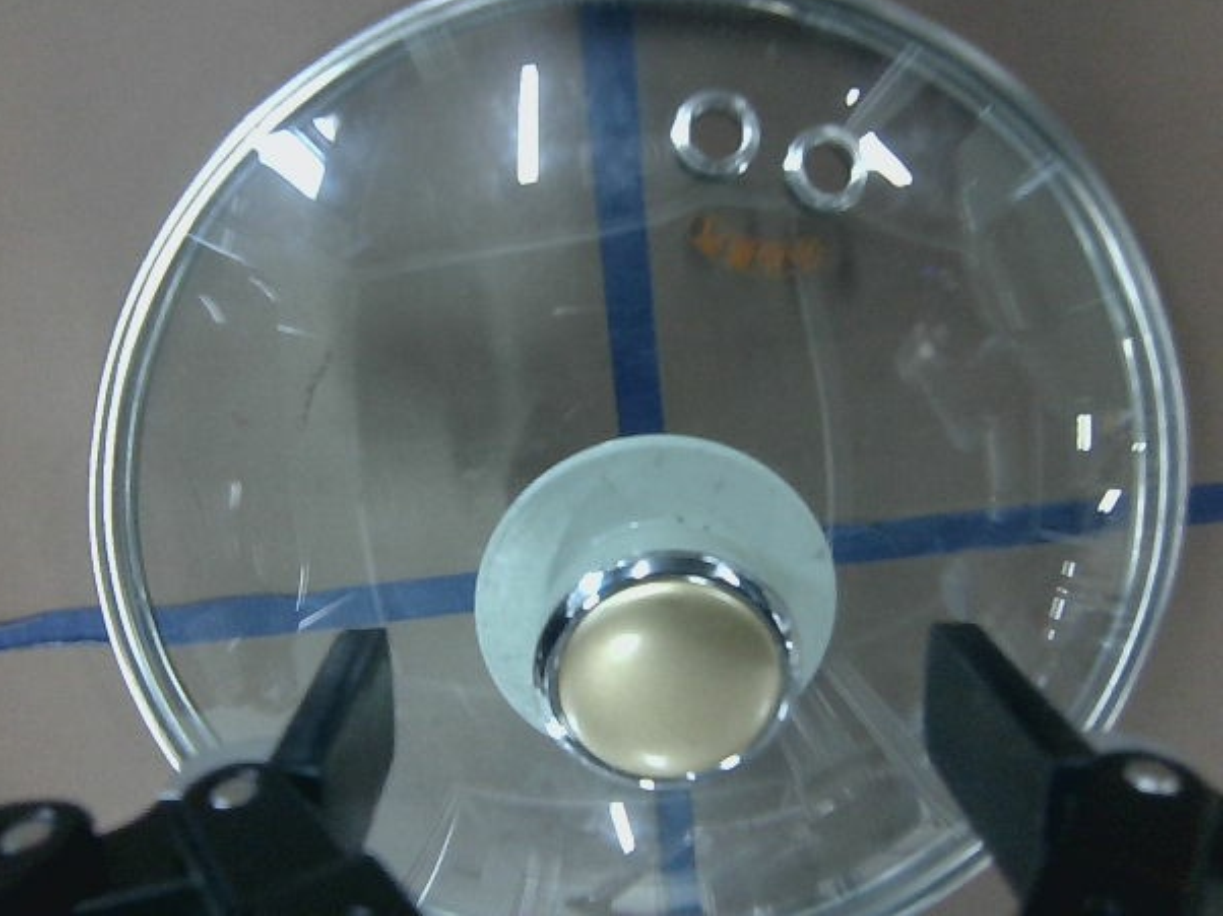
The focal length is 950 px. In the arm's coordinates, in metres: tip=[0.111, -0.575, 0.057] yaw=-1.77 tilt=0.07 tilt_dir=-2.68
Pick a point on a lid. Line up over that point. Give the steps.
Lid: pixel (588, 204)
Going straight down, the gripper lands at: (657, 655)
Error right in the image ≈ -0.009 m
Error up in the image ≈ 0.072 m
Image right, in the arm's axes = (cos(yaw), sin(yaw)) = (cos(-1.77), sin(-1.77)) = (-0.198, -0.980)
Image up, in the arm's axes = (-sin(yaw), cos(yaw)) = (0.980, -0.198)
Move = error right × image right + error up × image up = -0.009 × (-0.198, -0.980) + 0.072 × (0.980, -0.198) = (0.072, -0.005) m
Target = tip + move = (0.111, -0.575) + (0.072, -0.005) = (0.183, -0.580) m
Length of the move = √(0.072² + (-0.005)²) = 0.072 m
Lined up already (within 0.02 m)? 0.072 ≥ 0.02, so no
